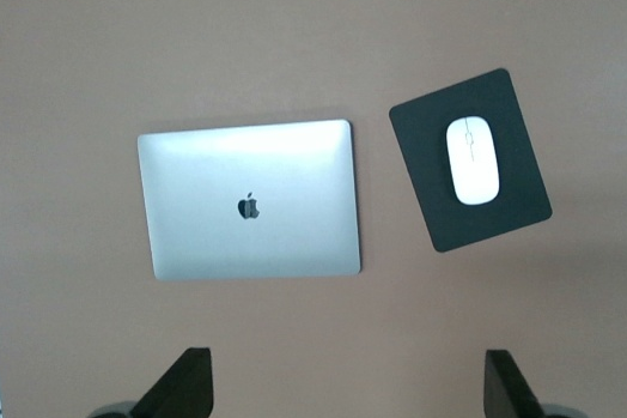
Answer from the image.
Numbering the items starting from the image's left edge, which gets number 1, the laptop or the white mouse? The laptop
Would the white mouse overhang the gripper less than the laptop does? Yes
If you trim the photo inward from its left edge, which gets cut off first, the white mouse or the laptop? The laptop
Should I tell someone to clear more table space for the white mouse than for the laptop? No
